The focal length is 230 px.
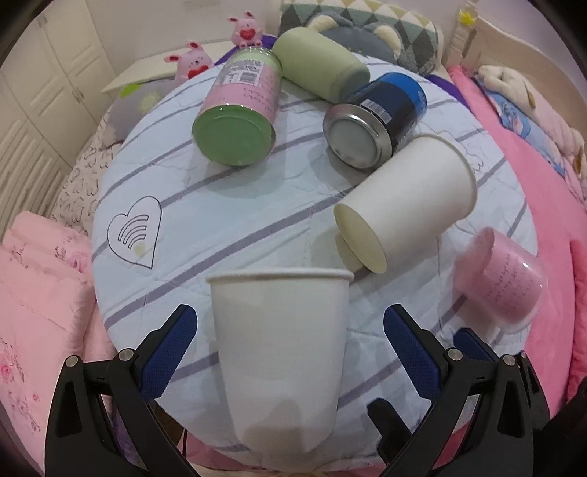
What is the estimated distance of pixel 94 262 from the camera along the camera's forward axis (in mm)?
147

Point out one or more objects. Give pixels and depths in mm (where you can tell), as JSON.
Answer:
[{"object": "dark blue jar", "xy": [378, 121], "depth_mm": 129}, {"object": "matte sage-green cylinder", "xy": [319, 62], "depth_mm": 174}, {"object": "translucent pink cup", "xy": [503, 279]}, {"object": "pink-and-green labelled tin", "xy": [239, 121], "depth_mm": 134}, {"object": "round table", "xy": [121, 257], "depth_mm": 146}, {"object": "upright white paper cup", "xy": [281, 352], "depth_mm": 82}]

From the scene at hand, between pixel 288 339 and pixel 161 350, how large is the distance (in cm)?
5.1

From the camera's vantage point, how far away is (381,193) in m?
0.111

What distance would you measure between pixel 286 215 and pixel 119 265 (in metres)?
0.141

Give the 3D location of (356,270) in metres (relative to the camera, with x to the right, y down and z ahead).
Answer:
(0.045, 0.019, 0.144)

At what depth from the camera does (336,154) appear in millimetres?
178

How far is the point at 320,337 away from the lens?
0.086 m

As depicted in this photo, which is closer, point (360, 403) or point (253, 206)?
point (360, 403)

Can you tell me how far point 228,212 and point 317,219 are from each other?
65mm

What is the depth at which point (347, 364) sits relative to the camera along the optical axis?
12.1cm

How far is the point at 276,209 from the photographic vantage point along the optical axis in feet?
0.530

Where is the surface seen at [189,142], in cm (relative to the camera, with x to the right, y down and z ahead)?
(-9.5, -9.5, 18.9)

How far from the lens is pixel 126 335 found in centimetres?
12.5

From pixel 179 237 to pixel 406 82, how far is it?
0.237 m

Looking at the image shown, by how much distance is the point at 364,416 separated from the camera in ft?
0.347

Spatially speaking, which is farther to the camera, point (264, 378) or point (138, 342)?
point (138, 342)

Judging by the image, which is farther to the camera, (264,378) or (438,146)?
(438,146)
